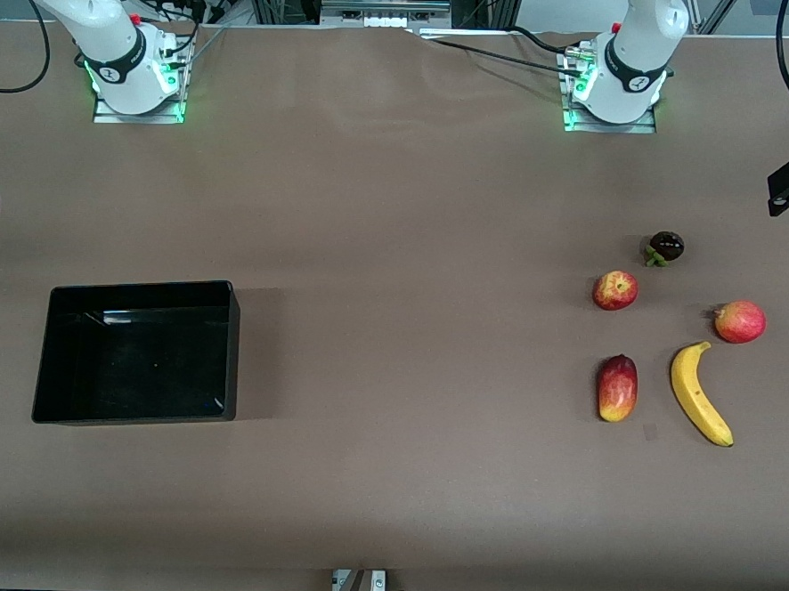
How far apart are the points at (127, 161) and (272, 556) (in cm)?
85.2
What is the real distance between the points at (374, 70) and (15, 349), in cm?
93.3
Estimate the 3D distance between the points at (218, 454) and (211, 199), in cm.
51.7
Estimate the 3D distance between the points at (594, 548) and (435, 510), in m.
0.274
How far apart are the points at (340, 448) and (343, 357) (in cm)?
16.7
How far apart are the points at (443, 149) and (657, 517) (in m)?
0.818
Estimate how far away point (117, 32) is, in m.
1.096
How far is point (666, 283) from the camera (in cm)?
114.0
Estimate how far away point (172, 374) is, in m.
1.070
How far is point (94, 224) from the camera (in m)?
1.176
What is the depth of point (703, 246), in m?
1.163
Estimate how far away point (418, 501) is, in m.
1.006
